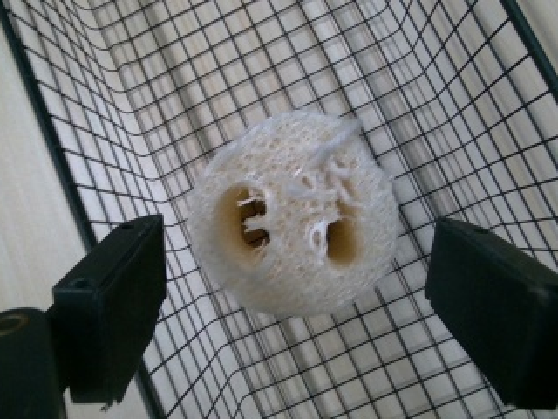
Input: Let me know the depth of the loofah sponge.
a) 110 millimeters b) 59 millimeters
Output: a) 110 millimeters
Input: For a 27 millimeters opening, is the loofah sponge narrow enough?
a) No b) Yes
Output: a) No
